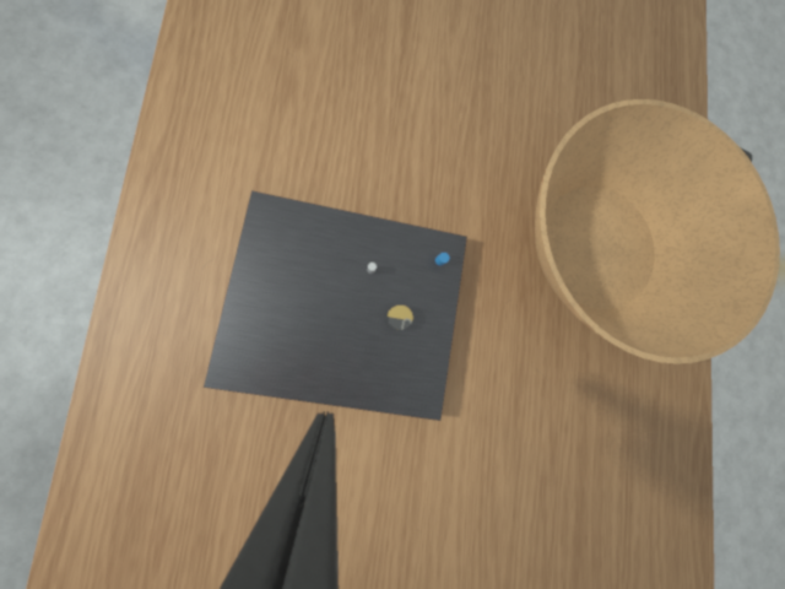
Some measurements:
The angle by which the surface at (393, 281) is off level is 0 deg.
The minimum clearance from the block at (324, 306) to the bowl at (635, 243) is 62 mm.
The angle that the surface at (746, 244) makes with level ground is 62 deg.
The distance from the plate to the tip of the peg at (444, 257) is 13 mm.
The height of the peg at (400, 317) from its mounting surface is 12 mm.
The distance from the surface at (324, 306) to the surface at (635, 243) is 359 mm.
